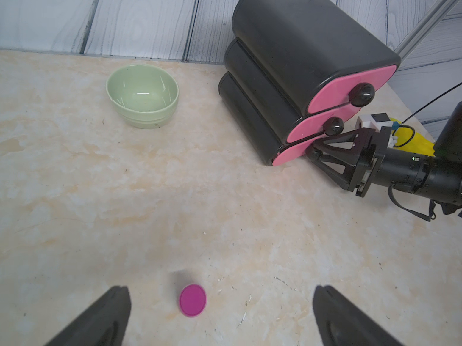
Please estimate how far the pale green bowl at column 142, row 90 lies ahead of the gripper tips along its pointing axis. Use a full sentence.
The forward offset of the pale green bowl at column 142, row 90 from the gripper's fingertips along the gripper's axis is 0.325 m.

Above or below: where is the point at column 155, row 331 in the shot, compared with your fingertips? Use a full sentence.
In the shot, the point at column 155, row 331 is below the fingertips.

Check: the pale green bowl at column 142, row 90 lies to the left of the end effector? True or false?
True.

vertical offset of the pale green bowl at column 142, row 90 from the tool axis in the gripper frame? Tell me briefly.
It's 0.056 m up.

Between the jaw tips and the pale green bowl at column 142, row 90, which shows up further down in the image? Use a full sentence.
In the image, the jaw tips appear further down.

